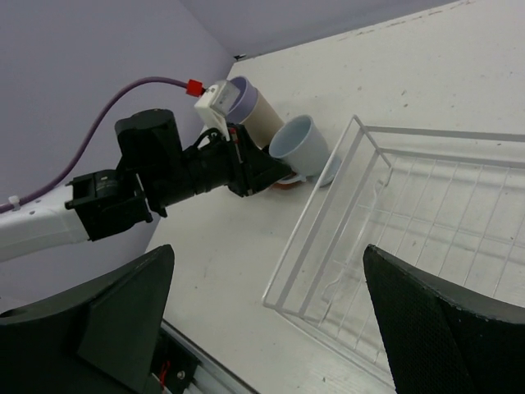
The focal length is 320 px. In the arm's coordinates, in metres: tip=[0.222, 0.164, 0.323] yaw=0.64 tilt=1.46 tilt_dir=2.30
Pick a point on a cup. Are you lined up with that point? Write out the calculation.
Cup: pixel (250, 111)
Spot straight below the gripper: (439, 332)
Error right in the picture ≈ -0.178 m
Error up in the picture ≈ 0.356 m
Picture right, in the arm's axes = (cos(yaw), sin(yaw)) = (cos(0.64), sin(0.64)) = (0.802, 0.597)
Picture up, in the arm's axes = (-sin(yaw), cos(yaw)) = (-0.597, 0.802)
Move = error right × picture right + error up × picture up = -0.178 × (0.802, 0.597) + 0.356 × (-0.597, 0.802) = (-0.355, 0.179) m
Goal = tip + move = (0.222, 0.164) + (-0.355, 0.179) = (-0.133, 0.343) m
Length of the move = √((-0.355)² + 0.179²) = 0.398 m
Lined up (within 0.02 m)? 0.398 ≥ 0.02, so no
